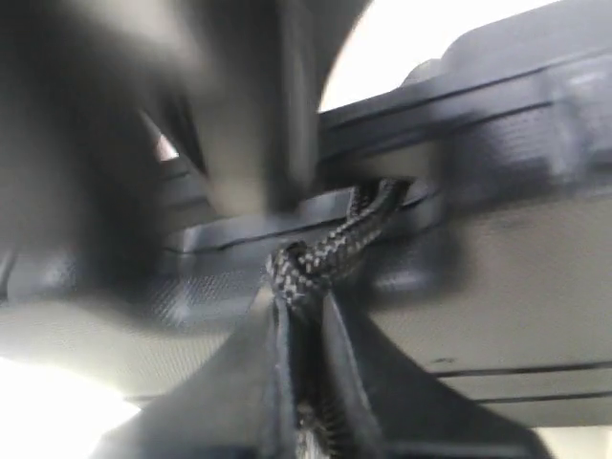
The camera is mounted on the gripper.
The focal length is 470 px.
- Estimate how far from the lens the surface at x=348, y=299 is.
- That's 3.9 inches.
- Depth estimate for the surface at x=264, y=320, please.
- Its depth is about 3.7 inches.
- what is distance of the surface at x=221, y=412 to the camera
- The camera is 2.4 inches from the surface at x=221, y=412.
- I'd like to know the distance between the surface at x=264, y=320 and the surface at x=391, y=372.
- About 1.2 inches.
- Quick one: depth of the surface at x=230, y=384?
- The camera is 2.7 inches from the surface at x=230, y=384.
